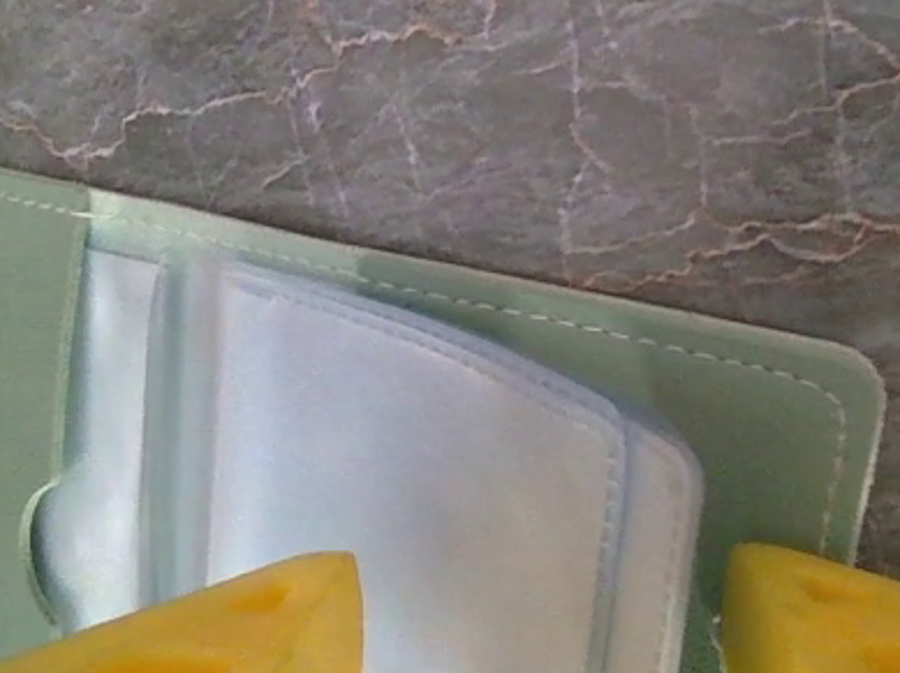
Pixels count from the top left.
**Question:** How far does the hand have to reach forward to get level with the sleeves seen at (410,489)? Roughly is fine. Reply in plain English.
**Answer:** About 2 cm.

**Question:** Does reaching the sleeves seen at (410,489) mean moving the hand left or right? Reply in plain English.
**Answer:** The sleeves seen at (410,489)? left.

